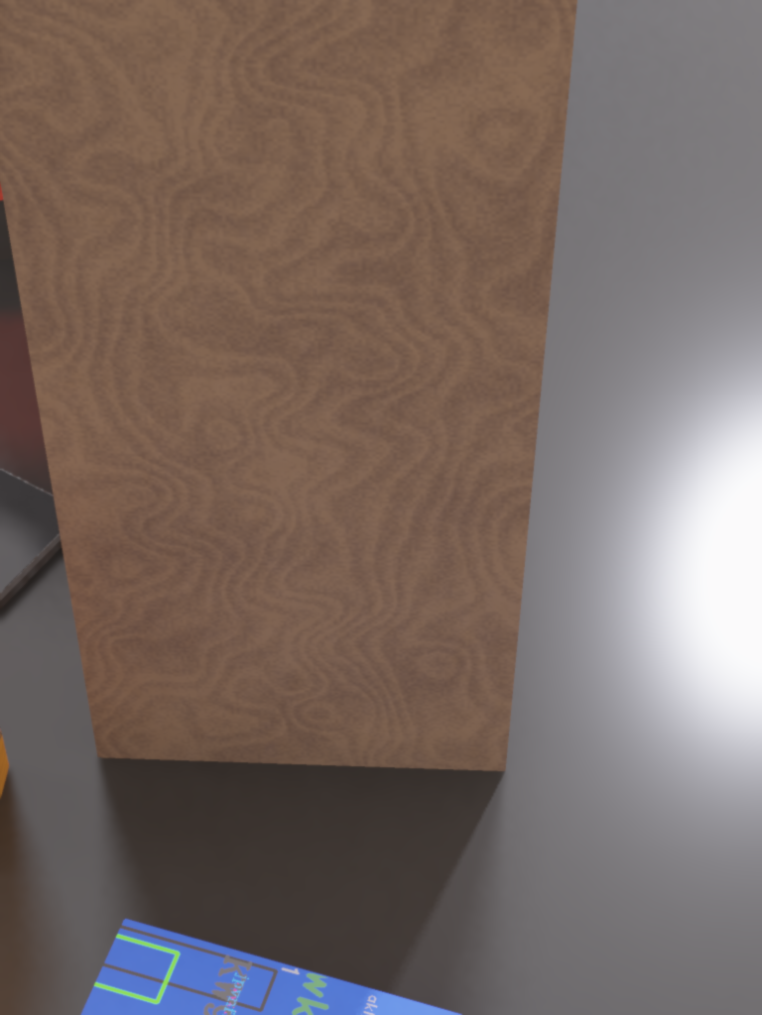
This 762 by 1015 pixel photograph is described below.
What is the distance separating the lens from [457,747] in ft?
2.751

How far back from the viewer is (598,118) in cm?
115.3

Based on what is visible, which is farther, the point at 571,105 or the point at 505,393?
the point at 571,105

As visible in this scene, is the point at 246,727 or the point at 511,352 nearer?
the point at 511,352

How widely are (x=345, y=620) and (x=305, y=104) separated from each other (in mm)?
245

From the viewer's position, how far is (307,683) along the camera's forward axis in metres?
0.809

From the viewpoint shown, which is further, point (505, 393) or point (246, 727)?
point (246, 727)

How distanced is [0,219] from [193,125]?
1.530ft

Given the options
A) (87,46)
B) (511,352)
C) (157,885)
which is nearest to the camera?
(87,46)

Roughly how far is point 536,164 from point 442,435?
0.402 ft

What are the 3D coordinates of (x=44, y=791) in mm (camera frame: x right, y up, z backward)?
(-141, -119, -841)

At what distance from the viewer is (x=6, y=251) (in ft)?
3.488

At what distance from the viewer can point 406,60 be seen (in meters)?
0.584

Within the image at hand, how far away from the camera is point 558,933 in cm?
79.8

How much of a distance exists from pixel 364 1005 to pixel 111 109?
1.137 ft

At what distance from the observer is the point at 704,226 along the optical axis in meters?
1.090

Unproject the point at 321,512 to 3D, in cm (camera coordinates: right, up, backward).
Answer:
(-2.2, -0.2, -73.2)

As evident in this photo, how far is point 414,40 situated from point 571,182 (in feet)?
1.790

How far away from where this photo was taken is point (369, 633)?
784mm

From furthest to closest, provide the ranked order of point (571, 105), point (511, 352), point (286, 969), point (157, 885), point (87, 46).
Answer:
point (571, 105) > point (157, 885) > point (286, 969) > point (511, 352) > point (87, 46)

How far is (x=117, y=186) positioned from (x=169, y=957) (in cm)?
30.3

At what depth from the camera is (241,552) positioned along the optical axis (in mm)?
750

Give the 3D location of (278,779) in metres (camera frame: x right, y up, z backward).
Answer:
(-0.043, -0.115, -0.846)
